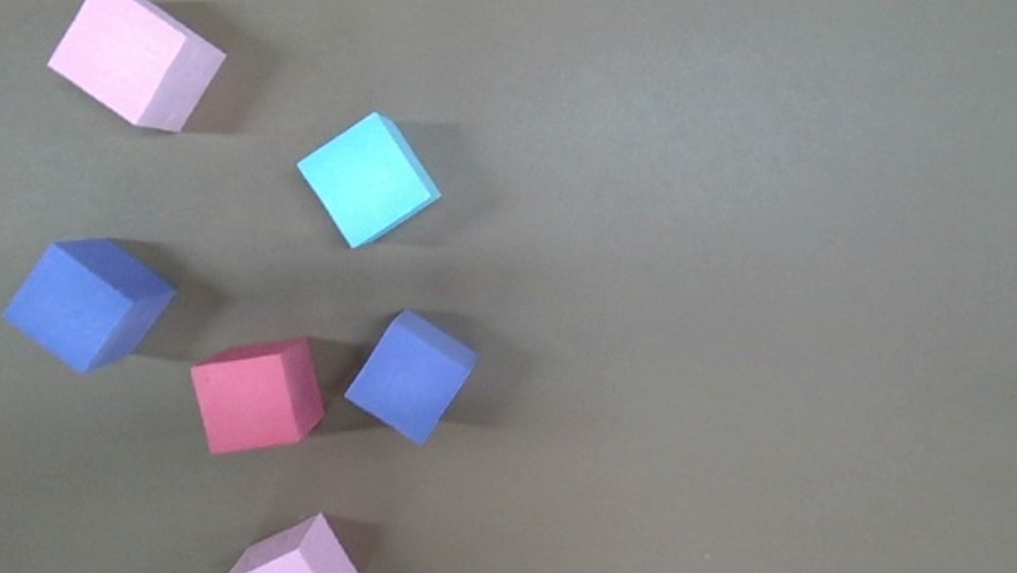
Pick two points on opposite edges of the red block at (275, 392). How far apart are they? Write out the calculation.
True size ≈ 7.5 cm
Edge pixels: (202, 407), (318, 384)
Size in the image = √((318 − 202)² + (407 − 384)²) = 118 px
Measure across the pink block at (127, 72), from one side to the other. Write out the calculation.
True size ≈ 6.6 cm
Edge pixels: (107, 105), (164, 12)
Size in the image = √((164 − 107)² + (105 − 12)²) = 109 px
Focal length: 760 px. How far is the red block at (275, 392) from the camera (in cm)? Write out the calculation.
Depth = focal length × true size ÷ size in the image = 760 × 7.5 ÷ 118 = 48.3 cm
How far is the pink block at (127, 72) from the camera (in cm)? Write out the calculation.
Depth = focal length × true size ÷ size in the image = 760 × 6.6 ÷ 109 = 46.0 cm
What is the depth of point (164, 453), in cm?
55.4
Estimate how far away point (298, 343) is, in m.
0.52
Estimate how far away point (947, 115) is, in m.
0.52
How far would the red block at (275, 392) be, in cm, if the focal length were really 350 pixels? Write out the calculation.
Depth = focal length × true size ÷ size in the image = 350 × 7.5 ÷ 118 = 22.2 cm
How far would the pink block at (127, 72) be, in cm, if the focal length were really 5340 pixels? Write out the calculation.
Depth = focal length × true size ÷ size in the image = 5340 × 6.6 ÷ 109 = 323.3 cm
